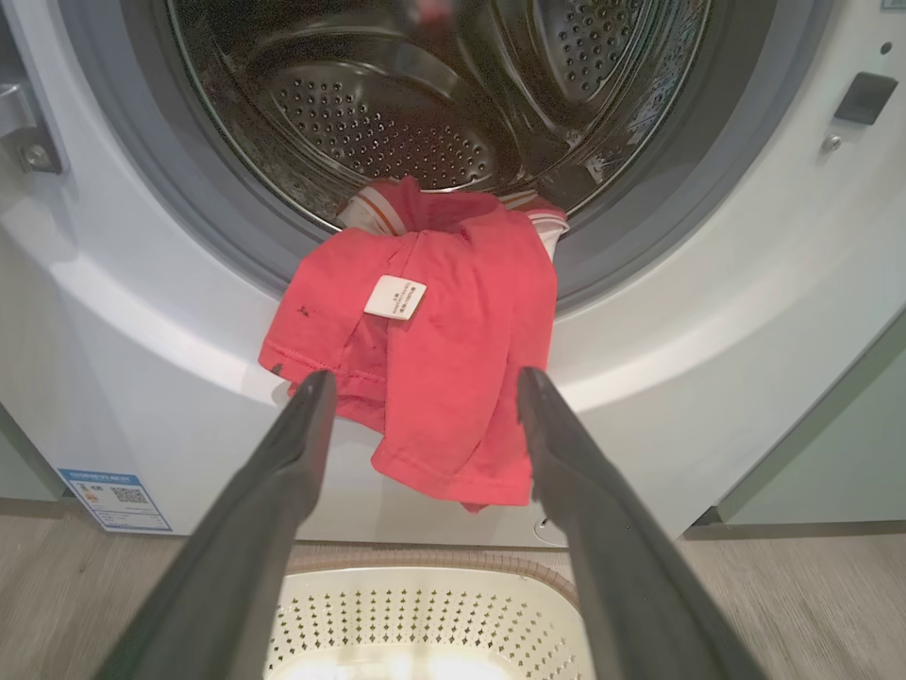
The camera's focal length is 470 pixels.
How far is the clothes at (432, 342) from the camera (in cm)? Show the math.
Physical size ≈ 16.7 cm
Edges: (275, 315), (546, 363)
Apparent size = √((546 − 275)² + (363 − 315)²) = 275 px
Distance from the camera = focal length × physical size ÷ apparent size = 470 × 16.7 ÷ 275 = 28.5 cm
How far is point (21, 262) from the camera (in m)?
0.247
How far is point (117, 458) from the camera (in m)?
0.376
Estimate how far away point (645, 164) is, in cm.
27.0
